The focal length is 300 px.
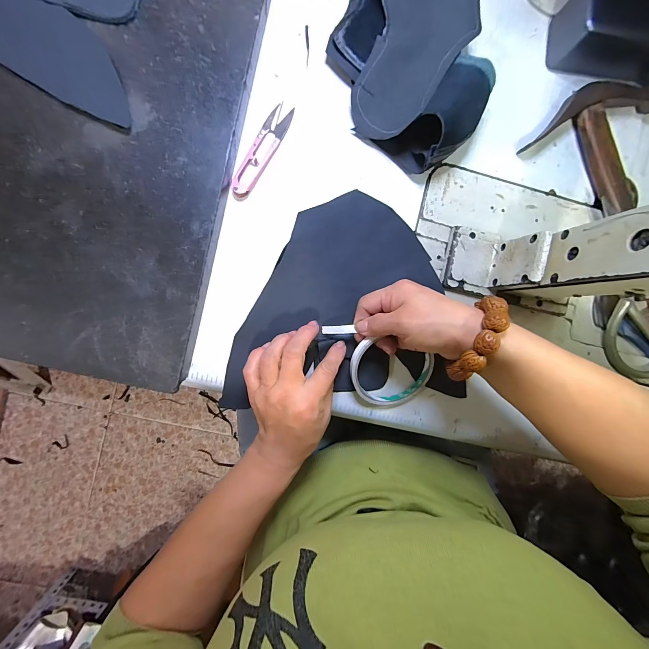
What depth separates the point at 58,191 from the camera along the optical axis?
0.858 ft

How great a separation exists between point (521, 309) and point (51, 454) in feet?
4.59

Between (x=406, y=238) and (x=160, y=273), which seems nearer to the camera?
(x=160, y=273)

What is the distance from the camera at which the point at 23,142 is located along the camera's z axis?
0.26 metres

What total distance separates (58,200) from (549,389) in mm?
427

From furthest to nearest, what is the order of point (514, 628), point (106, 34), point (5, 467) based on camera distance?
point (5, 467)
point (106, 34)
point (514, 628)

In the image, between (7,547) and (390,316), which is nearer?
(390,316)

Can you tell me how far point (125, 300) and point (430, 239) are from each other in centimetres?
30.4

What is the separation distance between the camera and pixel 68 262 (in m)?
0.27

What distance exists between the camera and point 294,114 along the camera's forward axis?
303mm

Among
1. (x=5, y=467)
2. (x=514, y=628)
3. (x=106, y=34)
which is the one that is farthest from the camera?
(x=5, y=467)

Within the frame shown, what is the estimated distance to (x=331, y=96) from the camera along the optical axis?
305 mm

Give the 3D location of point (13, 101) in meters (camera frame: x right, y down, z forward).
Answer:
(-0.261, -0.186, 0.254)

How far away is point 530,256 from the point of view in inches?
10.73

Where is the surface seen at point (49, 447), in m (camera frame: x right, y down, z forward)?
(-0.919, 0.413, 1.013)

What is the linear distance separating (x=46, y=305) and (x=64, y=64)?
0.20 meters

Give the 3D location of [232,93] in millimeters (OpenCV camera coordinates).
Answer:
(-83, -207, 272)

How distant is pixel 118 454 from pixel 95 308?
1022 millimetres

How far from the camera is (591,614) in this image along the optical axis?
0.579ft

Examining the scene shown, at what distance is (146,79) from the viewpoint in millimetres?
264

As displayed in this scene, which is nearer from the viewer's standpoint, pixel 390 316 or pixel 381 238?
pixel 390 316

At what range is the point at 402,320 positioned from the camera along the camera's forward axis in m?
0.25

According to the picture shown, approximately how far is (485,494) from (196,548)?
1.051ft
